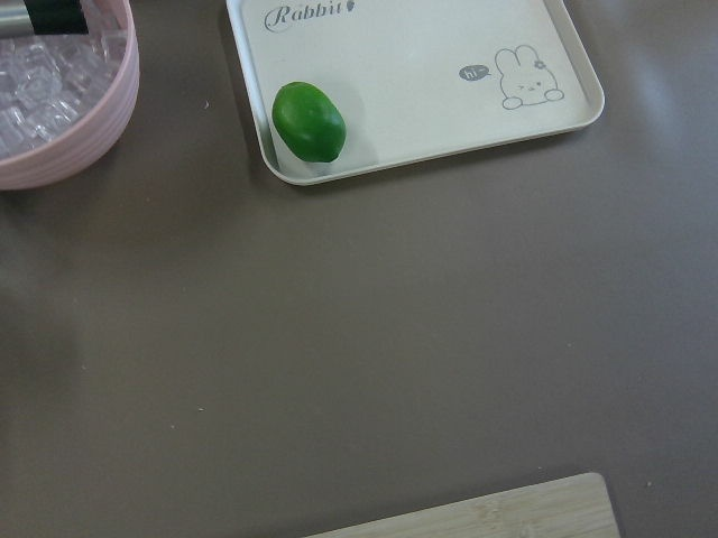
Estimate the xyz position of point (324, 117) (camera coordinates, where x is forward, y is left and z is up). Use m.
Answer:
(0.399, 0.027, 0.119)

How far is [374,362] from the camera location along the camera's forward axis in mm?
392

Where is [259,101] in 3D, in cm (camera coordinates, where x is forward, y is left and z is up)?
(44.8, 8.6, 14.7)

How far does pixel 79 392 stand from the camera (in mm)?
372

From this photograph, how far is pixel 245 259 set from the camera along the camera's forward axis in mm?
410

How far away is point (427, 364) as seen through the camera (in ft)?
1.294

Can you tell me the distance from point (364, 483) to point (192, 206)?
24.9cm

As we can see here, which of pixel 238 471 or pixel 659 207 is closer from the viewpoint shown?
pixel 238 471

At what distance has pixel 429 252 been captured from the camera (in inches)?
16.61

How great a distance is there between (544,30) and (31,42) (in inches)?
17.10

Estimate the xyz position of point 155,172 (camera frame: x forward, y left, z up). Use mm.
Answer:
(426, 167, 82)

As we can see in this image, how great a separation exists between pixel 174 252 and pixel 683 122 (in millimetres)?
462

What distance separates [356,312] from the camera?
0.403 metres

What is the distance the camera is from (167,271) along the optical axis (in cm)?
40.3

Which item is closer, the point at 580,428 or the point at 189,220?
the point at 580,428

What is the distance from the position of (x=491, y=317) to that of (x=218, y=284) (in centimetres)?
21.4

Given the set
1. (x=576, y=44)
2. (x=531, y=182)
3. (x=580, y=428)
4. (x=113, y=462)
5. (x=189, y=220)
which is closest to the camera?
(x=113, y=462)

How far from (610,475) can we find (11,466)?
421 millimetres

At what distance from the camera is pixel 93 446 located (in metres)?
0.362

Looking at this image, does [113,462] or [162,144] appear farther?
[162,144]

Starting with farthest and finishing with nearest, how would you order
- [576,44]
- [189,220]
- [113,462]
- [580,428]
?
1. [576,44]
2. [189,220]
3. [580,428]
4. [113,462]

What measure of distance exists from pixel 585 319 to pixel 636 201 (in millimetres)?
121

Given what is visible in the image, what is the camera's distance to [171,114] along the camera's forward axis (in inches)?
17.43
